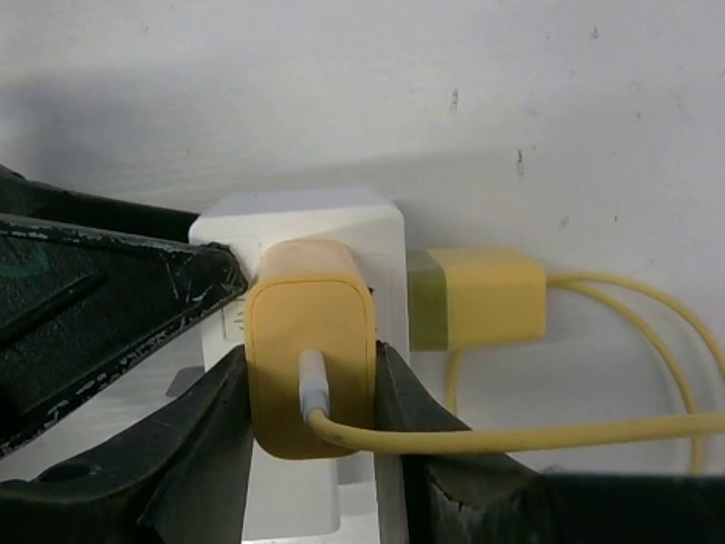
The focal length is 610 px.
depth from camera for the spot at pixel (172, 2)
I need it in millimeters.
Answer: 247mm
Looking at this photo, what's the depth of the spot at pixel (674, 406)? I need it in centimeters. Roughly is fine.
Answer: 23cm
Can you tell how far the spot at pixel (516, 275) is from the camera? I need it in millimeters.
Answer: 204mm
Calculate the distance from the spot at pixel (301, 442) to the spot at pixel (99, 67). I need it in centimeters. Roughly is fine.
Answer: 19cm
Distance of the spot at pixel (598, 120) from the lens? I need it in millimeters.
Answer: 241mm
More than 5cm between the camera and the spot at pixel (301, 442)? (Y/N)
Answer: Y
